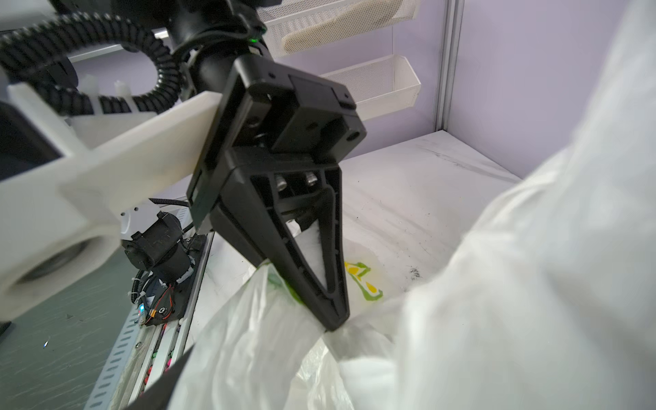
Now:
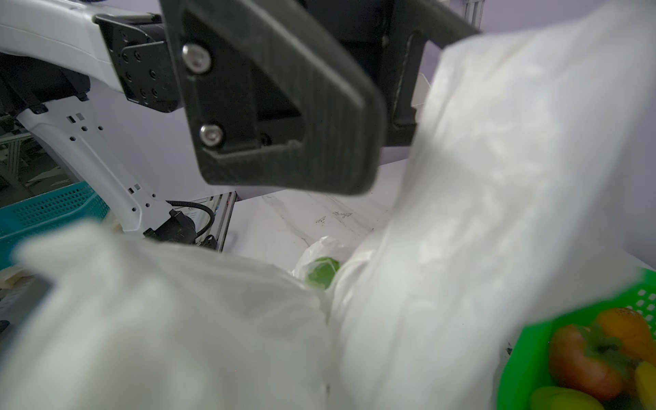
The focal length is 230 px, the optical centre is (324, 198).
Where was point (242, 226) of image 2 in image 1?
hidden
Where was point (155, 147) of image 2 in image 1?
hidden
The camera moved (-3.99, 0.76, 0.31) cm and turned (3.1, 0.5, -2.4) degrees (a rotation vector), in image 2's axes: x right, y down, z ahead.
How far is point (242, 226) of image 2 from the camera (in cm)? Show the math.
In image 1: hidden, so can't triangulate
Depth ≈ 59.3 cm
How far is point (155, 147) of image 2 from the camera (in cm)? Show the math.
In image 1: hidden, so can't triangulate
Depth ≈ 64.2 cm
